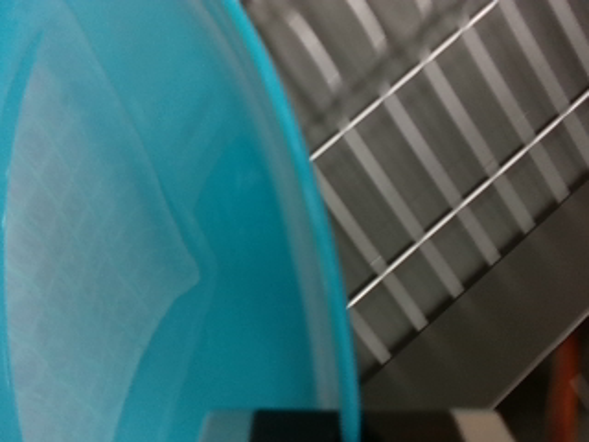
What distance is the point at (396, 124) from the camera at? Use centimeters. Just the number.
34.6
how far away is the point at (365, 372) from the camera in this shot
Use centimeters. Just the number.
35.2
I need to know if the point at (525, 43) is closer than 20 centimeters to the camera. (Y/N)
N.
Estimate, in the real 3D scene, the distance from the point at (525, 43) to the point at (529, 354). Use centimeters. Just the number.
19.1
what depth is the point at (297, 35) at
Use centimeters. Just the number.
32.6
